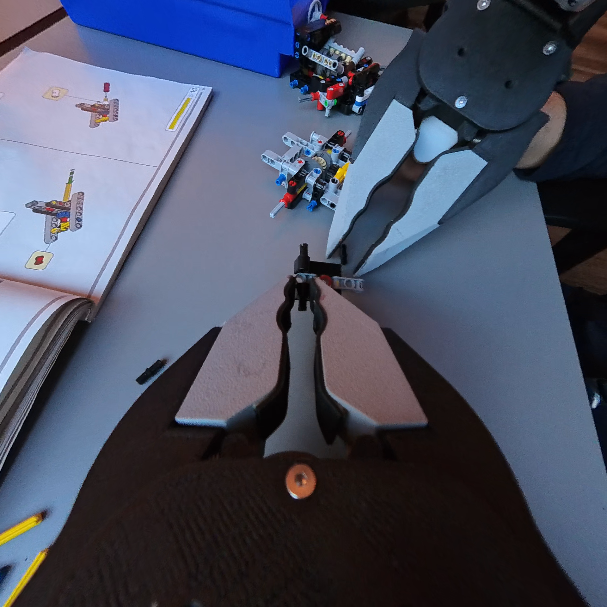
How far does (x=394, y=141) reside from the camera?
156mm

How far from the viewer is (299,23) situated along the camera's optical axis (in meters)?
0.269

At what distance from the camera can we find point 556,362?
0.181m

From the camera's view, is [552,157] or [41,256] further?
[552,157]

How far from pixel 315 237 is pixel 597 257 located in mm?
1604

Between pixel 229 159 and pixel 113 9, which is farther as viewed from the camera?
pixel 113 9

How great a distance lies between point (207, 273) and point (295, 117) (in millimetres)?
209

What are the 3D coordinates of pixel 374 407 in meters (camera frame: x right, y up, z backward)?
(0.019, -0.028, -0.068)

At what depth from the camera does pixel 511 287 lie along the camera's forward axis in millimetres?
205

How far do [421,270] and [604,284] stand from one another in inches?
56.55

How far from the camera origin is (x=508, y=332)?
188mm

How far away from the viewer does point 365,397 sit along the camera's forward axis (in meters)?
0.070

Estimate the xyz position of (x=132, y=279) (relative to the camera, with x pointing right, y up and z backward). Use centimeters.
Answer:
(-12.0, 1.7, -17.9)

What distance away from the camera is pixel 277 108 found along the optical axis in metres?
0.278

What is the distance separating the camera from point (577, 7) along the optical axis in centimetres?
11.1

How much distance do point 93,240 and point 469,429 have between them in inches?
9.41

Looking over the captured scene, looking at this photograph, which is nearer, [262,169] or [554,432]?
[554,432]
